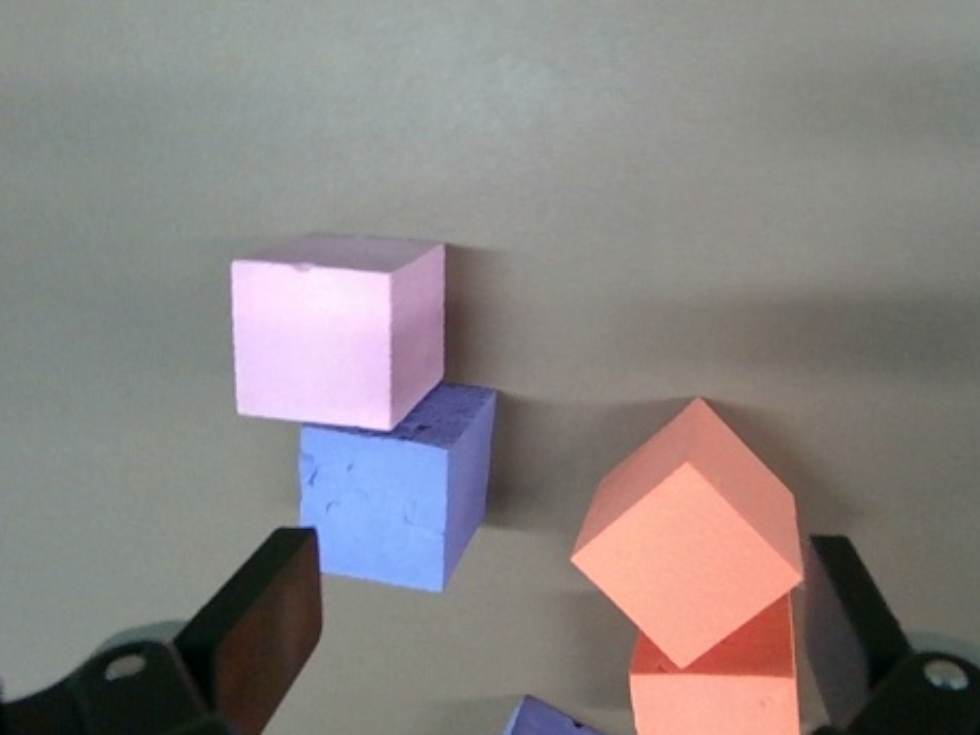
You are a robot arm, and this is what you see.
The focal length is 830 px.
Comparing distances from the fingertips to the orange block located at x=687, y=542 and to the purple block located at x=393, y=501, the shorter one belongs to the orange block.
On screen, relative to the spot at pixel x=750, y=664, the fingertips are higher.
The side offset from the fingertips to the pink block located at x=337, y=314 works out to 91 millimetres to the left.
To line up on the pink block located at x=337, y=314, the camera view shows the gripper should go up.
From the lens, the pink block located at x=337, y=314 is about 299 millimetres away.
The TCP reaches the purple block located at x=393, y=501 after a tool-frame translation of 74 millimetres to the left, 40 millimetres down and 144 millimetres forward.
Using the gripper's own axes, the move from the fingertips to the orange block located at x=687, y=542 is 35 millimetres to the right, 48 millimetres down and 126 millimetres forward.
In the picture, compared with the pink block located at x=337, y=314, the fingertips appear lower.
